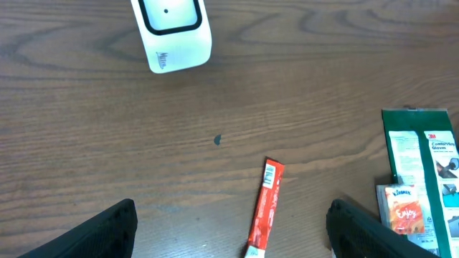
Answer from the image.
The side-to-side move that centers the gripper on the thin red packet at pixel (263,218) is 4.6 centimetres right.
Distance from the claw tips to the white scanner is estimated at 26.9 centimetres.
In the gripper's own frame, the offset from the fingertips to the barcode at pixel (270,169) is 5.7 centimetres right, 13.2 centimetres down and 21.2 centimetres forward.
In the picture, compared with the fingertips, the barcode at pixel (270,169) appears higher.
